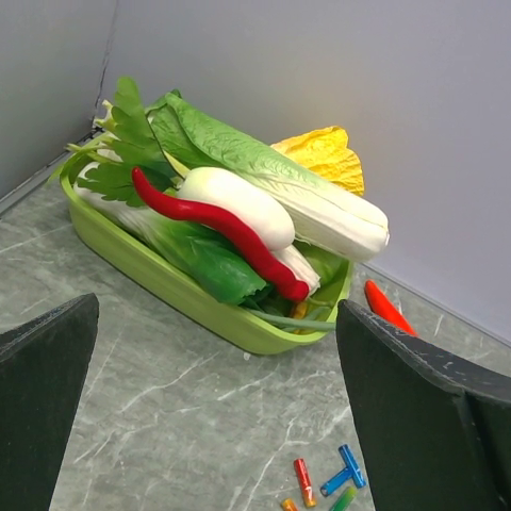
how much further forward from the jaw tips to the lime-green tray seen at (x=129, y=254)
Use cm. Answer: About 20.5 cm, forward only.
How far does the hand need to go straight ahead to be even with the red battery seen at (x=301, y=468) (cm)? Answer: 2.1 cm forward.
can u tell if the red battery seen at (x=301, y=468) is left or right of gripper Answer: Looks like right.
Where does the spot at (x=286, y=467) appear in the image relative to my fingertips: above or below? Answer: The spot at (x=286, y=467) appears below the fingertips in the image.
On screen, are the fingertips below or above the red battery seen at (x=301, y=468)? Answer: In the image, the fingertips are above the red battery seen at (x=301, y=468).
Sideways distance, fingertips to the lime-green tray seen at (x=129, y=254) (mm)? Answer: That's 108 mm left.
